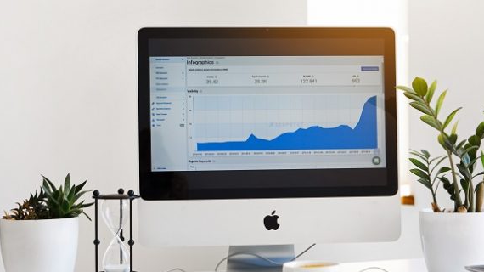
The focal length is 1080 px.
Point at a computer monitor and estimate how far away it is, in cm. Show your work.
Pixel: (267, 137)
Edges: (139, 137), (394, 137)
Size in the image = 394 − 139 = 255 px
Actual size ≈ 47.7 cm
Distance from the camera = focal length × actual size / size in the image = 1080 × 47.7 / 255 = 202.0 cm
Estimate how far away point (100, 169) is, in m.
2.502
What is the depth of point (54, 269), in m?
1.911
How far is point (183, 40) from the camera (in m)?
2.004
